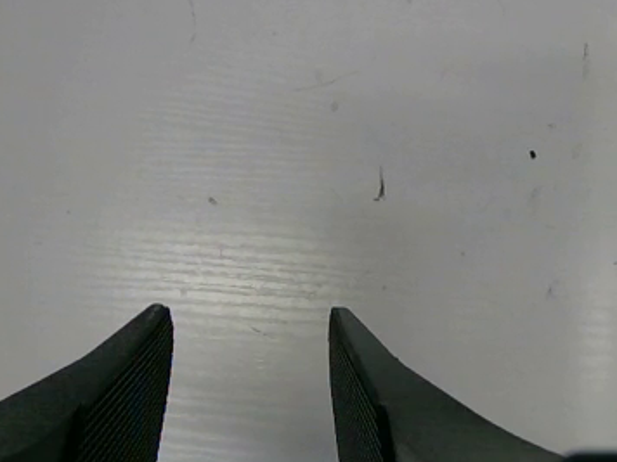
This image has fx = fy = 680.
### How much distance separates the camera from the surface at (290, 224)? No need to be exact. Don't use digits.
two hundred seventy-eight millimetres

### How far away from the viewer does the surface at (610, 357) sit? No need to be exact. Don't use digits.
two hundred seventy-two millimetres

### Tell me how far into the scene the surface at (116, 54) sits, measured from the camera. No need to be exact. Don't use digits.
two hundred ninety-one millimetres

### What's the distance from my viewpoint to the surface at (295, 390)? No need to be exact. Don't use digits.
two hundred sixty-five millimetres

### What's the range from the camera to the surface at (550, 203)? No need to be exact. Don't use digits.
two hundred eighty-four millimetres

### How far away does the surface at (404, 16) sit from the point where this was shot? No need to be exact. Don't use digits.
two hundred ninety-nine millimetres

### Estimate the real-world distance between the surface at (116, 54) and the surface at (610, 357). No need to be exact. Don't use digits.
two hundred thirty-nine millimetres

